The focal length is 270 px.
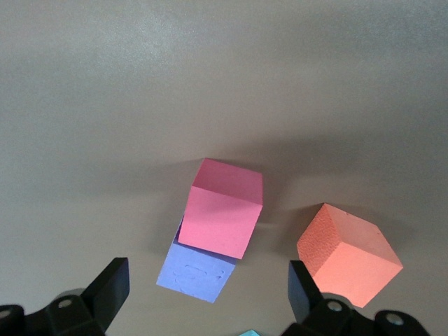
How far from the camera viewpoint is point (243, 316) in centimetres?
36.5

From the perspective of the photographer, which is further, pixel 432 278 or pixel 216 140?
pixel 432 278

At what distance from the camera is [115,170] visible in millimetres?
284

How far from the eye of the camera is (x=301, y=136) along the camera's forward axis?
24.9 cm

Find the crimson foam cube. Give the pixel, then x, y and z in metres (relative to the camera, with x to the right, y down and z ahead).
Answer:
(222, 211), at (-0.003, 0.033, 0.222)

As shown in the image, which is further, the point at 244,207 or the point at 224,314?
the point at 224,314

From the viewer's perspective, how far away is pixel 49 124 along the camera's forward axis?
0.879 feet

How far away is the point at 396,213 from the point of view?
10.80 inches

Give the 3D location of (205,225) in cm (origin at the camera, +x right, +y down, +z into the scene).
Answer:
(-1.8, 4.6, 23.0)

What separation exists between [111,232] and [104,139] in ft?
0.389

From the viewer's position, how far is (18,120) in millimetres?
269

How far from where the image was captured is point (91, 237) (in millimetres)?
329

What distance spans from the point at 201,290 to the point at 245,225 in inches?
3.56

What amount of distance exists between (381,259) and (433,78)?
0.505 ft

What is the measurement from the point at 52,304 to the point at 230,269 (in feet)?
0.546

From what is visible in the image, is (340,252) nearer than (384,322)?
No

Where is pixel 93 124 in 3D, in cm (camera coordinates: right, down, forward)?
(-13.0, -4.5, 26.4)

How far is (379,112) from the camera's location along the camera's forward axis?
0.232 metres
